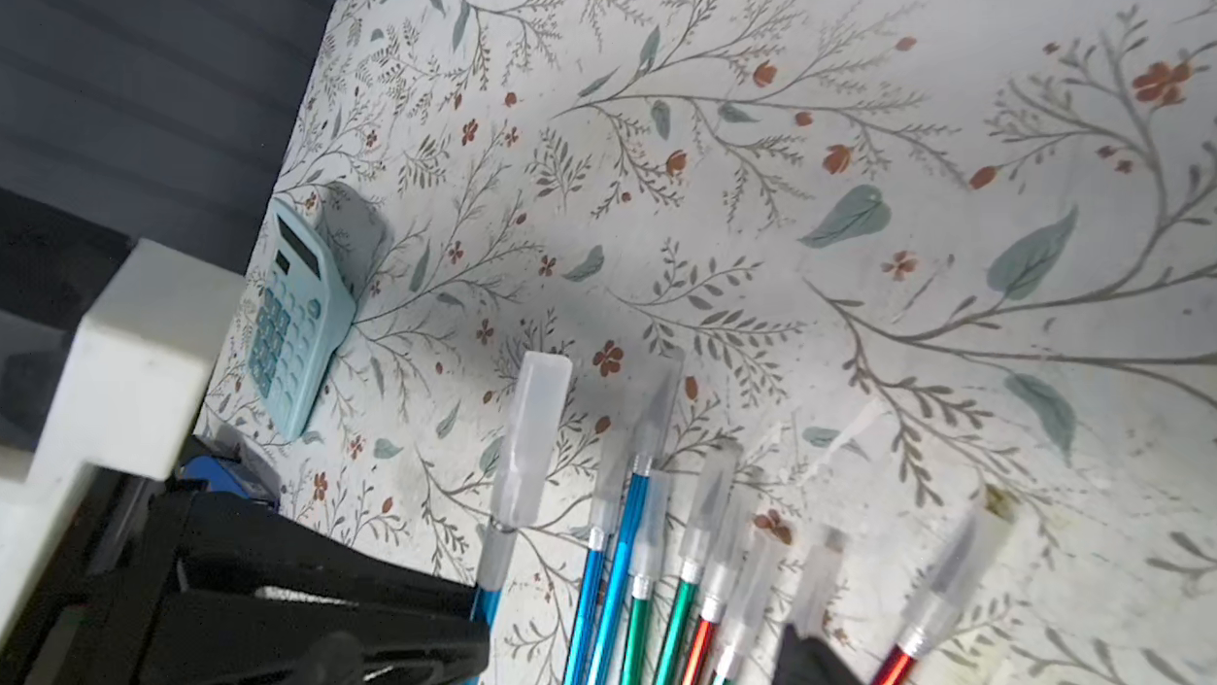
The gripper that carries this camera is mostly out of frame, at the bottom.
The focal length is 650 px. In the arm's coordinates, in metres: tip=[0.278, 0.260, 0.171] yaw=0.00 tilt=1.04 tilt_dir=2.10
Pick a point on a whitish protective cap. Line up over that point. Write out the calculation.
Whitish protective cap: at (824, 561)
Going straight down, the gripper lands at: (896, 626)
Offset right in the picture ≈ -0.022 m
Offset up in the picture ≈ 0.018 m
Picture right, in the arm's axes = (cos(yaw), sin(yaw)) = (cos(0.00), sin(0.00)) = (1.000, 0.000)
Picture up, in the arm's axes = (-sin(yaw), cos(yaw)) = (0.000, 1.000)
Move = offset right · picture right + offset up · picture up = -0.022 · (1.000, 0.000) + 0.018 · (0.000, 1.000) = (-0.022, 0.018) m
Goal = tip + move = (0.278, 0.260) + (-0.022, 0.018) = (0.256, 0.278) m
Length of the move = √((-0.022)² + 0.018²) = 0.028 m
Lined up to begin with (within 0.02 m)? 0.028 ≥ 0.02, so no
